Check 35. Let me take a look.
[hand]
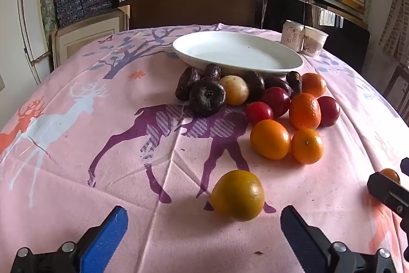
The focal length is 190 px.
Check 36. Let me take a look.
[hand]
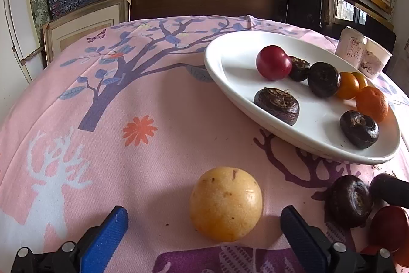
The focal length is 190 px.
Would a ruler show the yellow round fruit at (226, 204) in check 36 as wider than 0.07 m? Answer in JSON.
{"value": false}
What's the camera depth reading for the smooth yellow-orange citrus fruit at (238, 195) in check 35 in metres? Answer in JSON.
{"value_m": 0.116}
